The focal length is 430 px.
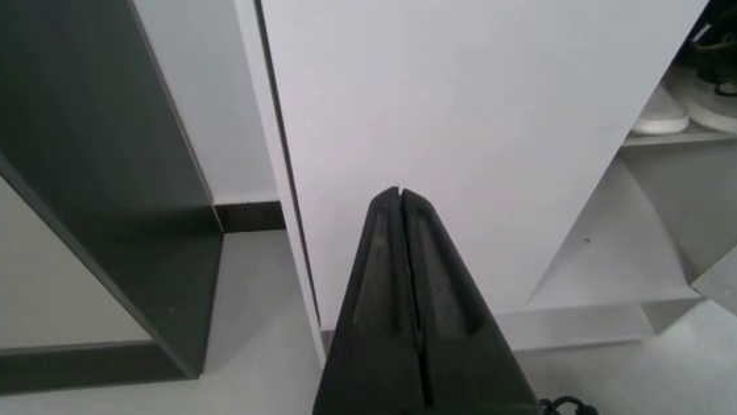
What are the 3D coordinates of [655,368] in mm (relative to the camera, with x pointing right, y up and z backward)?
(411, -230, -610)

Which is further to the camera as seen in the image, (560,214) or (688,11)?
(560,214)

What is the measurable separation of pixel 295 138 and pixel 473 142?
0.124 meters

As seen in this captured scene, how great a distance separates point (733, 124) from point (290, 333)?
579mm

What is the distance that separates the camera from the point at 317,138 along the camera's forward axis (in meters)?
0.292

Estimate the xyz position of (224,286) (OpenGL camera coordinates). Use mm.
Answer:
(-233, -129, -694)

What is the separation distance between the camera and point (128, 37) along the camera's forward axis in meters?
0.461

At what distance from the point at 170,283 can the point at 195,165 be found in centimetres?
20.2

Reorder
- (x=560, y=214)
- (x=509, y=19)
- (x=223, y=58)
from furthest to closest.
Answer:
1. (x=223, y=58)
2. (x=560, y=214)
3. (x=509, y=19)

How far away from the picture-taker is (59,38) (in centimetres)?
34.7

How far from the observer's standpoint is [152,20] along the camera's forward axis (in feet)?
1.618

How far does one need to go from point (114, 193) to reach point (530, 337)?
1.815 ft

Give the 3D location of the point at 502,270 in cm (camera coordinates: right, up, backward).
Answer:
(13.9, -6.6, -44.5)

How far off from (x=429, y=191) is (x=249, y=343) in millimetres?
421

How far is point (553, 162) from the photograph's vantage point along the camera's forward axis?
0.332 m

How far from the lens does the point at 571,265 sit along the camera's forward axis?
1.813 feet

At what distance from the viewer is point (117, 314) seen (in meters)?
0.439

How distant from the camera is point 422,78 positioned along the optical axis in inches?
10.43

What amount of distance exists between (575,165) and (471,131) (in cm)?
9.9

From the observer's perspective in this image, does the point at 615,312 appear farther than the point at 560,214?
Yes

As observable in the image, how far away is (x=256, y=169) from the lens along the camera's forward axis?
0.674m

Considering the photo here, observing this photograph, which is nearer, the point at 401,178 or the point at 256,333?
the point at 401,178

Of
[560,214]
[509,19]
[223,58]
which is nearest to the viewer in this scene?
[509,19]
